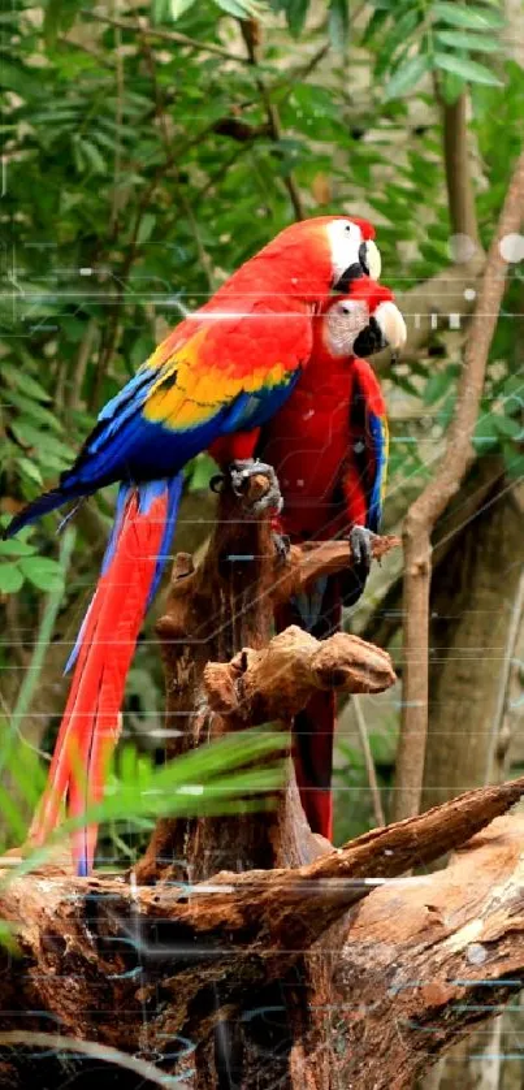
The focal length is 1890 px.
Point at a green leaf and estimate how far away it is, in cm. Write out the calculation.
Location: (467, 69)
Endpoints: (434, 56), (502, 83)
Size in pixels = √((502 − 434)² + (83 − 56)²) = 73 px
Actual size ≈ 10.3 cm
Depth = focal length × actual size ÷ size in pixels = 1890 × 10.3 ÷ 73 = 266.7 cm
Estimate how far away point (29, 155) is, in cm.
279.4
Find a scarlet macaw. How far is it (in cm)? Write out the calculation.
Location: (332, 492)
Endpoints: (312, 827), (355, 281)
Size in pixels = √((355 − 312)² + (827 − 281)²) = 548 px
Actual size ≈ 75.3 cm
Depth = focal length × actual size ÷ size in pixels = 1890 × 75.3 ÷ 548 = 259.7 cm
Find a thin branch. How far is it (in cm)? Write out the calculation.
Location: (165, 35)
Endpoints: (82, 12), (247, 61)
Size in pixels = √((247 − 82)² + (61 − 12)²) = 172 px
Actual size ≈ 25.1 cm
Depth = focal length × actual size ÷ size in pixels = 1890 × 25.1 ÷ 172 = 275.8 cm
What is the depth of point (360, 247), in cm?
262.1
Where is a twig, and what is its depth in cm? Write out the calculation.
Location: (272, 116)
Endpoints: (243, 20), (301, 217)
Size in pixels = √((301 − 243)² + (217 − 20)²) = 205 px
Actual size ≈ 29.7 cm
Depth = focal length × actual size ÷ size in pixels = 1890 × 29.7 ÷ 205 = 273.8 cm
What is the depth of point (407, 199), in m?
2.679
